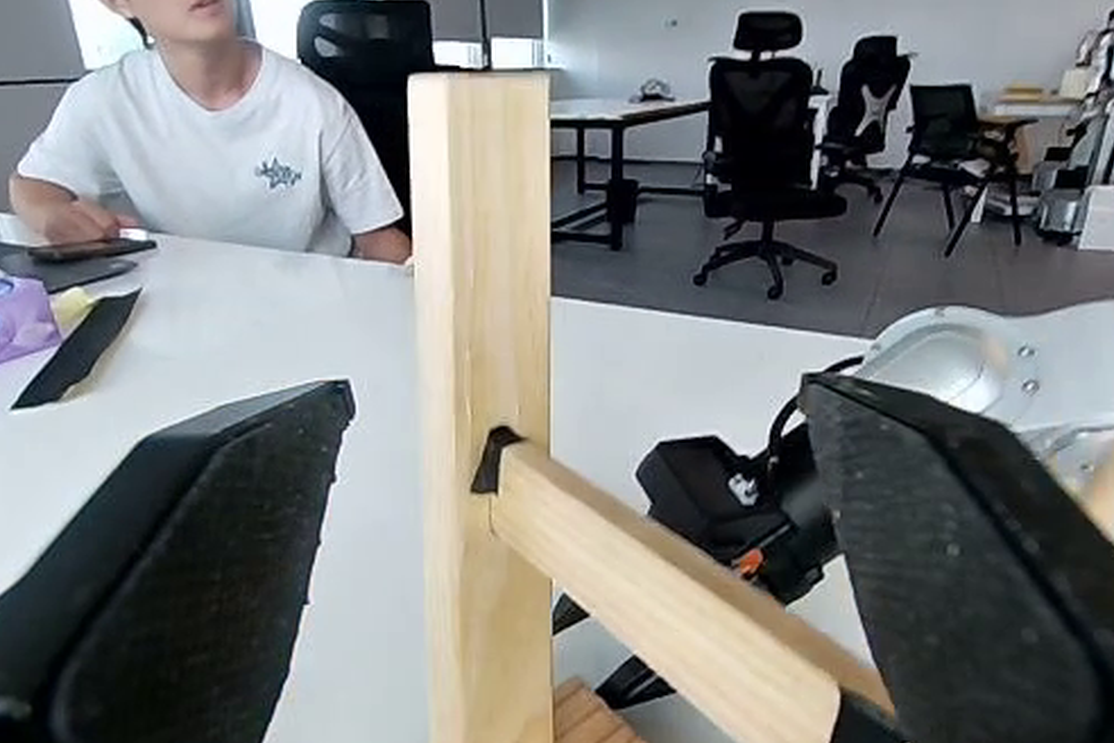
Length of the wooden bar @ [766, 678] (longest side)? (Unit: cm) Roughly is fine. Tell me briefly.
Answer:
I'd say 9 cm.
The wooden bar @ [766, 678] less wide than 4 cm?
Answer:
Yes
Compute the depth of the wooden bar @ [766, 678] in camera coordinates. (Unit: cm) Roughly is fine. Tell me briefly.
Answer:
About 14 cm from the camera.
